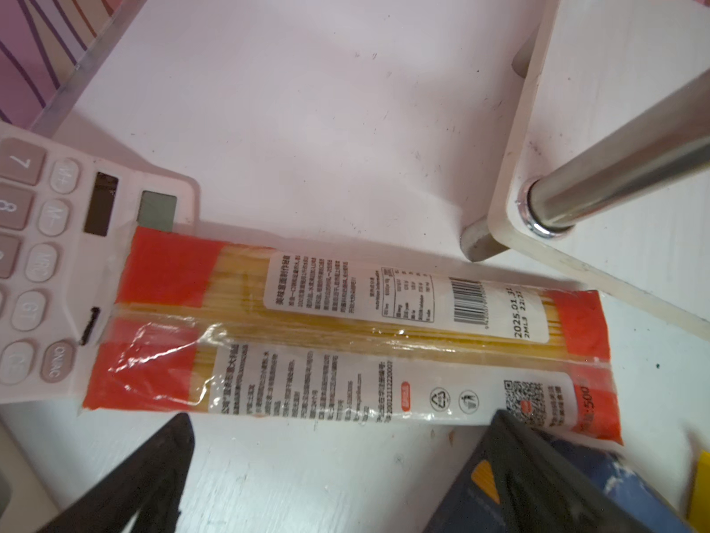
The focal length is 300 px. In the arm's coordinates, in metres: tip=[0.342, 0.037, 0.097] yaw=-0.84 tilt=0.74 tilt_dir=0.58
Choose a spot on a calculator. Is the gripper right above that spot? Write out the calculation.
Calculator: at (26, 213)
Spot straight below the gripper: (320, 402)
Gap right in the picture ≈ -0.141 m
Gap up in the picture ≈ 0.083 m
Picture right, in the arm's axes = (cos(yaw), sin(yaw)) = (cos(-0.84), sin(-0.84)) = (0.667, -0.745)
Picture up, in the arm's axes = (-sin(yaw), cos(yaw)) = (0.745, 0.667)
Move = gap right · picture right + gap up · picture up = -0.141 · (0.667, -0.745) + 0.083 · (0.745, 0.667) = (-0.032, 0.160) m
Target = tip + move = (0.342, 0.037) + (-0.032, 0.160) = (0.310, 0.197) m
Length of the move = √((-0.032)² + 0.160²) = 0.163 m
Lined up (within 0.02 m)? 0.163 ≥ 0.02, so no
